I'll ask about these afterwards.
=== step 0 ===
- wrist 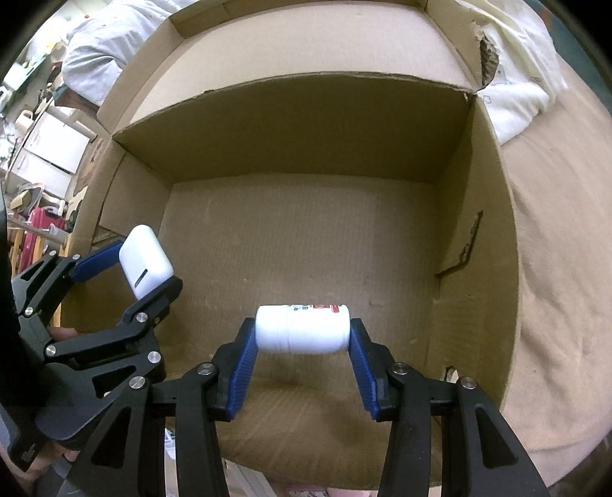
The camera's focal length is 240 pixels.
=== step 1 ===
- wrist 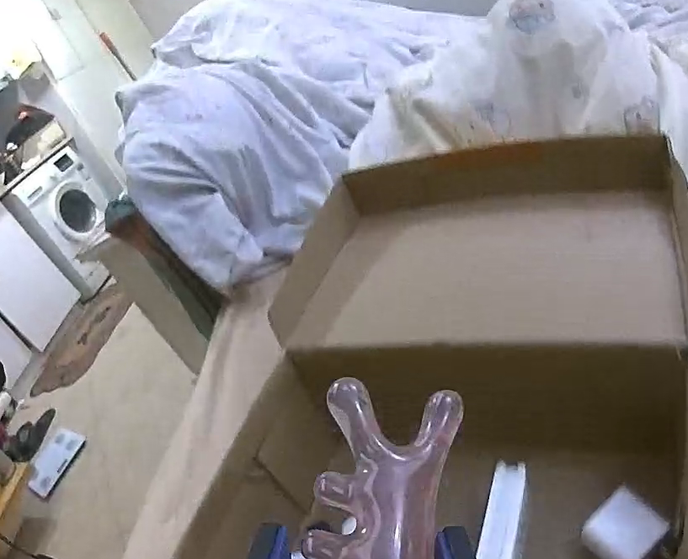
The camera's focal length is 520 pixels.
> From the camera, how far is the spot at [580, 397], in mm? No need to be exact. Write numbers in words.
two hundred ninety-two millimetres
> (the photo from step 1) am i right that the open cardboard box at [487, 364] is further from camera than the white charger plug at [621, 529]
yes
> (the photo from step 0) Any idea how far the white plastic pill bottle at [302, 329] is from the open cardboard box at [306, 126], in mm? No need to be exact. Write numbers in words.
one hundred twenty-two millimetres
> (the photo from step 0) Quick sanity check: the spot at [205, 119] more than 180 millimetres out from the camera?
no
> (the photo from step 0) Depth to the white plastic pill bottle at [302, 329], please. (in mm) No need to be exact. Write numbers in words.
one hundred five millimetres
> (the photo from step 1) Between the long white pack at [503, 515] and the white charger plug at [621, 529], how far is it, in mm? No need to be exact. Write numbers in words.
seventy-three millimetres
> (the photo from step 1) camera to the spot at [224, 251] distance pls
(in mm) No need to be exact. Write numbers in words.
six hundred forty millimetres
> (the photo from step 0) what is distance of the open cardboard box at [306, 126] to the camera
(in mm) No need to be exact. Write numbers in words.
one hundred thirty-three millimetres
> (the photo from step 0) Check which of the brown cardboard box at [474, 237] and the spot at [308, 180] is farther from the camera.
the spot at [308, 180]
